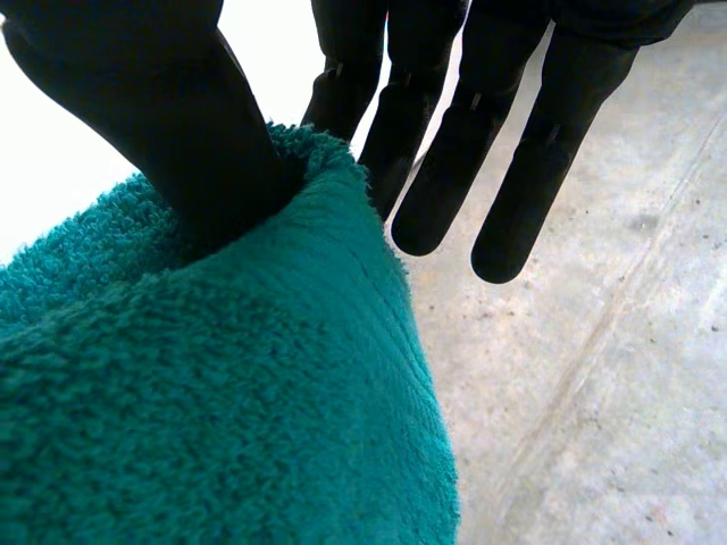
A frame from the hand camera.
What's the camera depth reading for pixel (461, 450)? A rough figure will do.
roughly 22 inches

